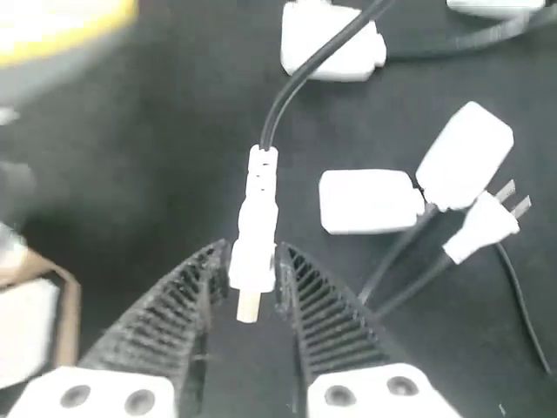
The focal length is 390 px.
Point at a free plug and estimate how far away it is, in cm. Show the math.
Location: (487, 222)
Edges: (471, 209), (502, 239)
Span in the image = sqrt((502 - 471)^2 + (239 - 209)^2) = 43 px
Physical span: about 2.5 cm
Depth = focal length * physical span / span in the image = 390 * 2.5 / 43 = 22.7 cm
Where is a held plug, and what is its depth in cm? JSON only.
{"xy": [253, 248], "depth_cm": 12.6}
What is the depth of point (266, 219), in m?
0.129
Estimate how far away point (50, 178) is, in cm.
23.3
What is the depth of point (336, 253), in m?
0.231
